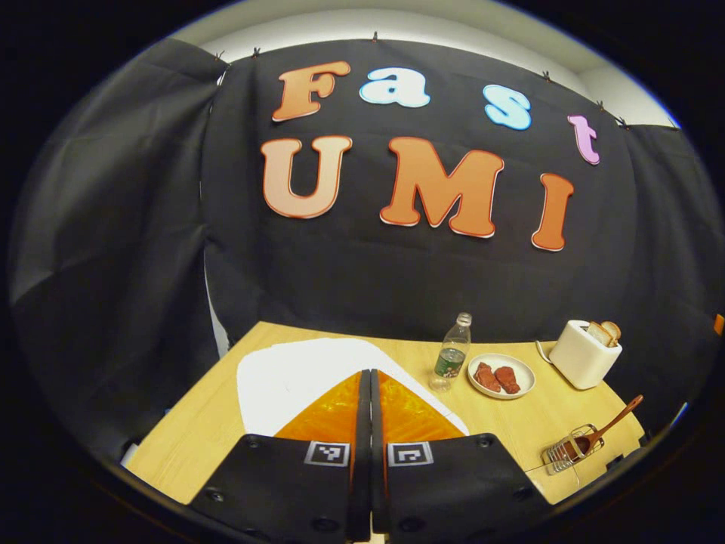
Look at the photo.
Operator: how far away is the point at 520,227 from the camera in this shot
I need it in metres. Just the number.
Robot: 0.637
Operator: Distance of the point at 189,239 from the lens (metres)? Just the number.
Robot: 0.697
Operator: I'd like the distance from the camera to the point at 540,279. I need it in metres. Just the number.
Robot: 0.672
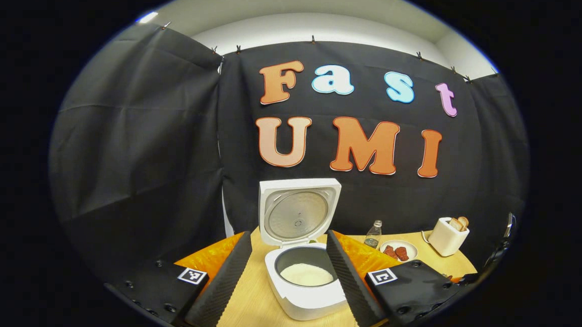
Operator: how far away is the point at 319,281 from the camera in this shot
I need it in metres. Just the number.
Robot: 0.359
Operator: Distance of the point at 215,111 from the lens (metres)? Just the number.
Robot: 0.891
Operator: I'd like the distance from the camera to the point at 202,253. I need it in metres. Just the number.
Robot: 0.090
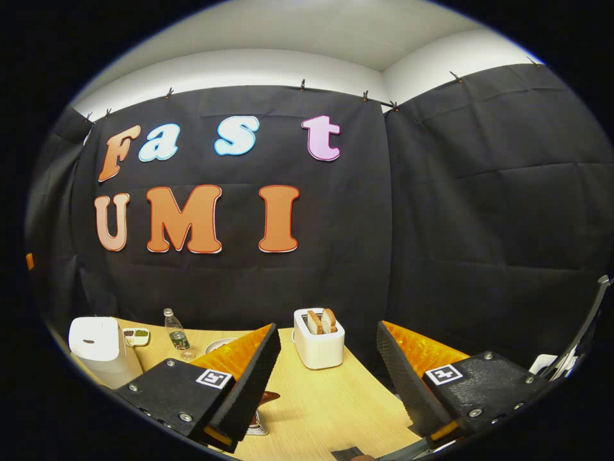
Operator: how far away is the point at 474,234 from the camera in this shot
I need it in metres. Just the number.
Robot: 0.525
Operator: Distance of the point at 254,384 from the lens (metres)? Just the number.
Robot: 0.076
Operator: I'd like the distance from the camera to the point at 215,344. I need it in metres. Just the number.
Robot: 0.593
